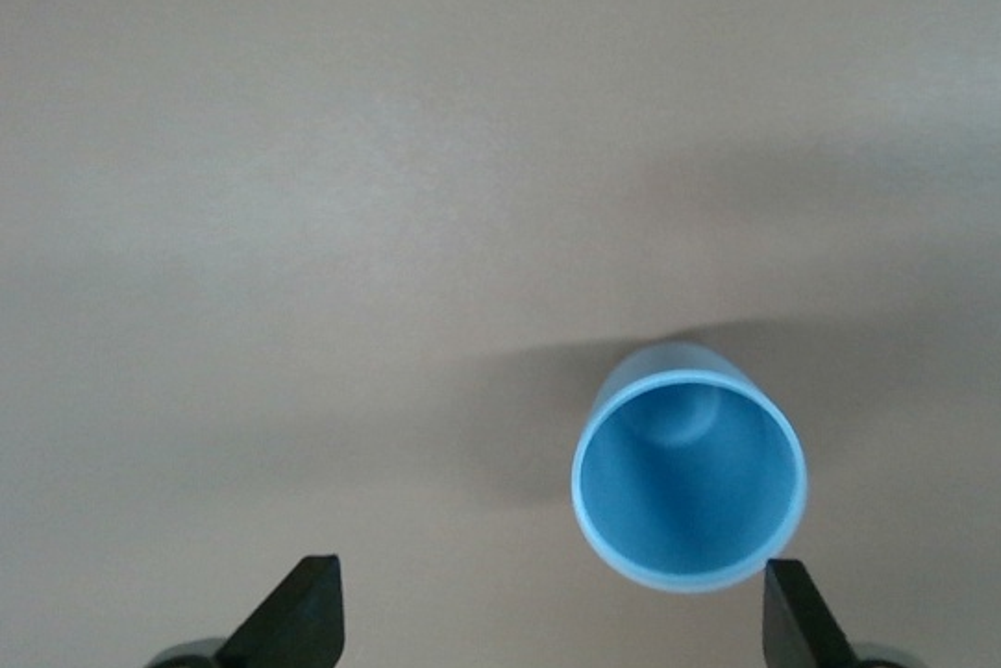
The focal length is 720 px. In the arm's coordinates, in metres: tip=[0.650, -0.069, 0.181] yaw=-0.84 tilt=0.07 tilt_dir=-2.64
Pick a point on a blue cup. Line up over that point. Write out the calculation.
Blue cup: pixel (689, 470)
Spot straight below the gripper: (569, 488)
Gap right in the picture ≈ 0.048 m
Gap up in the picture ≈ -0.023 m (measured in the arm's xy plane; from this camera angle, the point appears above the landing spot)
Picture right, in the arm's axes = (cos(yaw), sin(yaw)) = (cos(-0.84), sin(-0.84)) = (0.667, -0.745)
Picture up, in the arm's axes = (-sin(yaw), cos(yaw)) = (0.745, 0.667)
Move = gap right × picture right + gap up × picture up = 0.048 × (0.667, -0.745) + (-0.023) × (0.745, 0.667) = (0.015, -0.051) m
Target = tip + move = (0.650, -0.069) + (0.015, -0.051) = (0.665, -0.120) m
Length of the move = √(0.015² + (-0.051)²) = 0.053 m
Lined up before the move (within 0.02 m)? 0.053 ≥ 0.02, so no
